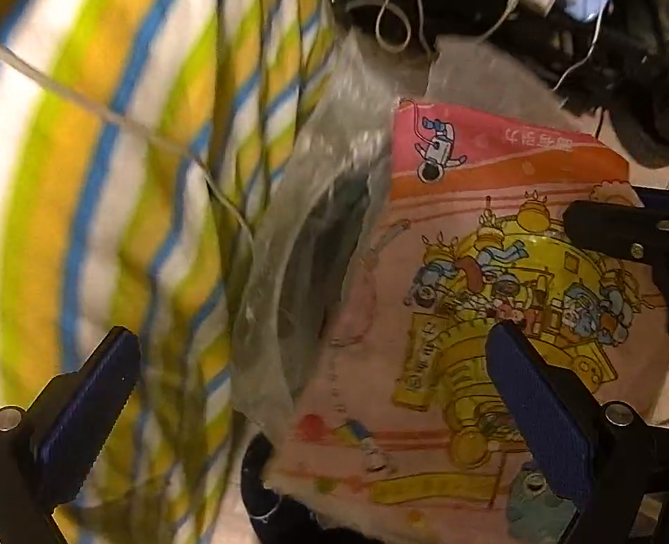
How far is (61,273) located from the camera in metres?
0.132

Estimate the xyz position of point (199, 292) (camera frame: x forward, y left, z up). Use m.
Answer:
(0.232, 0.075, -0.013)

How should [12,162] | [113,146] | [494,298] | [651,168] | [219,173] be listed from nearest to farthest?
[12,162] → [113,146] → [494,298] → [219,173] → [651,168]

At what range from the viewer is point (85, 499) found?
15.8 centimetres

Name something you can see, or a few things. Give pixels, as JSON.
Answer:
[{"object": "clear bag", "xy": [316, 209]}]

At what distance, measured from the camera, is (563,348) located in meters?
0.142

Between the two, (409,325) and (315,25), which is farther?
(315,25)

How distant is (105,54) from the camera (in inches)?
4.94

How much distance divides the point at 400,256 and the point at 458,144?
54mm

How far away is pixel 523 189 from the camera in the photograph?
0.155 metres

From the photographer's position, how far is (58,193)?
12.4cm

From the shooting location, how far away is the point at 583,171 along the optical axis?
0.136 m

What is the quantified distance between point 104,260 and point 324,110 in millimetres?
152

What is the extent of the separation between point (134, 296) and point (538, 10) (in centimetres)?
50.2

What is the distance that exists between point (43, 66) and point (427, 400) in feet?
0.625

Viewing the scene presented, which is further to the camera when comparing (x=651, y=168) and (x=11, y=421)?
(x=651, y=168)

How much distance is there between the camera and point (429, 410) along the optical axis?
16.2 cm

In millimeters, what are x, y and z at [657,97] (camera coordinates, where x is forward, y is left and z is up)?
(463, -495, 237)
